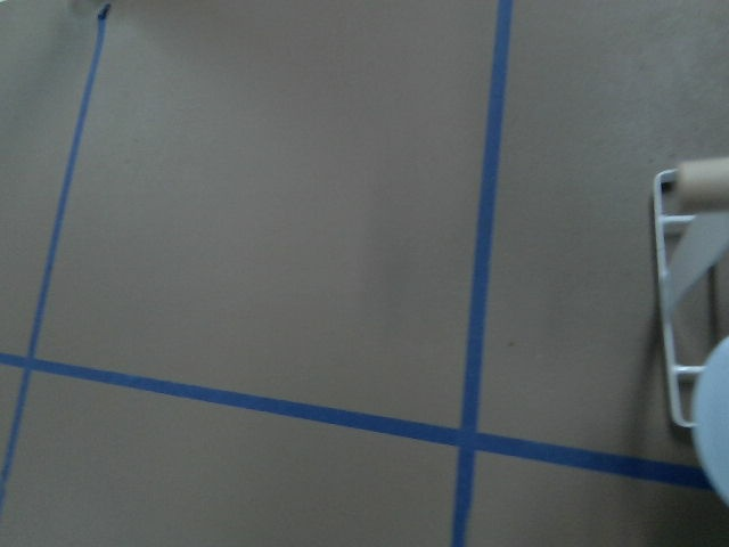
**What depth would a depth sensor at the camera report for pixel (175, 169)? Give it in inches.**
17.5 inches

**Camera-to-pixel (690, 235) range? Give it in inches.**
8.0 inches

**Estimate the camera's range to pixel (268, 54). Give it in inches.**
16.9 inches

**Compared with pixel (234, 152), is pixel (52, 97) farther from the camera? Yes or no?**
Yes

